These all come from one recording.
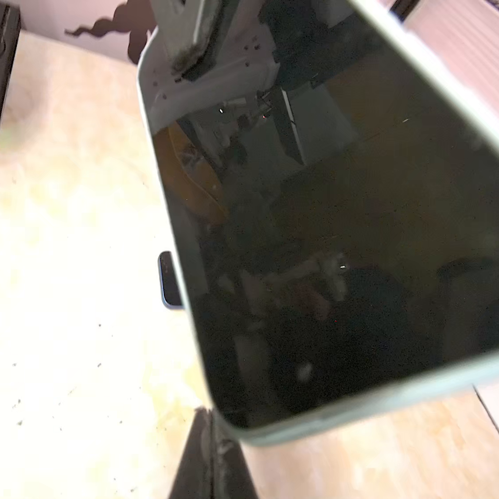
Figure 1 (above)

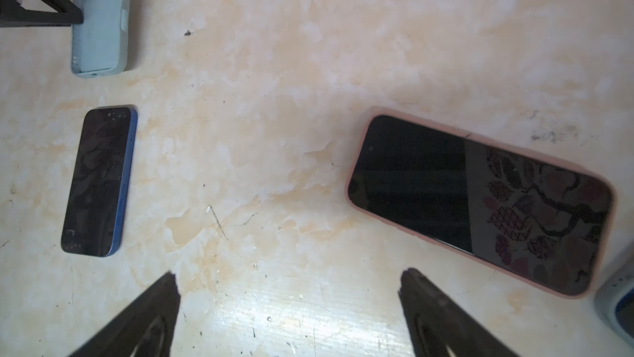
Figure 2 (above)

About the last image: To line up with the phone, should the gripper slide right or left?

left

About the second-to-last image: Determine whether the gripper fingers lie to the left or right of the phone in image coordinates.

left

